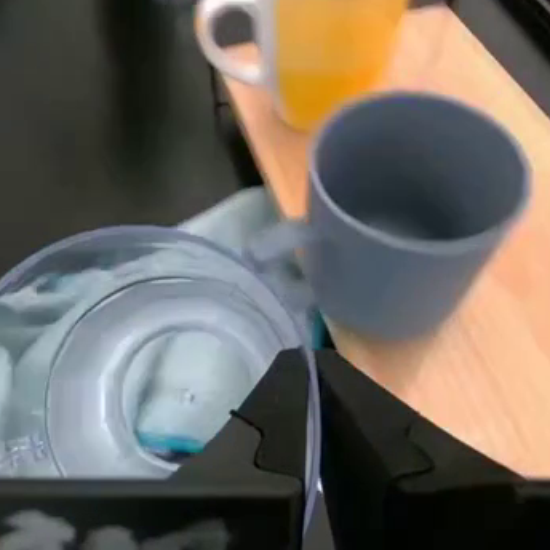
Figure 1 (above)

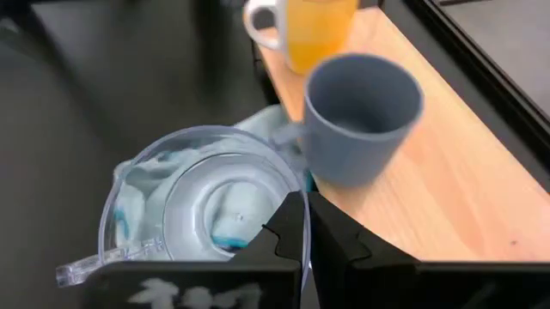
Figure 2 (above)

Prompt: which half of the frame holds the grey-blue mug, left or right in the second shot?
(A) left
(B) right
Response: B

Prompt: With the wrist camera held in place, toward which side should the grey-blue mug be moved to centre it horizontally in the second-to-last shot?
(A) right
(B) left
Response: B

